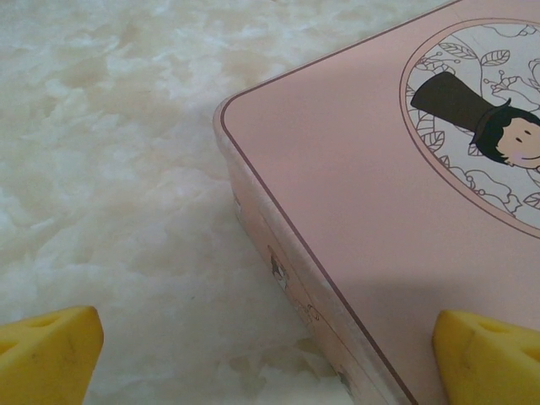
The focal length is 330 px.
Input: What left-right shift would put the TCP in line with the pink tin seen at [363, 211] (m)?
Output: Right by 0.033 m.
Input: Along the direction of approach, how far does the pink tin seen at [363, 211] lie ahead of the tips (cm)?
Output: 3.4 cm.
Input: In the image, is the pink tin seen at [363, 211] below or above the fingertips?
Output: Above.
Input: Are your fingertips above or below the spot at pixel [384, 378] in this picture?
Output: Above.
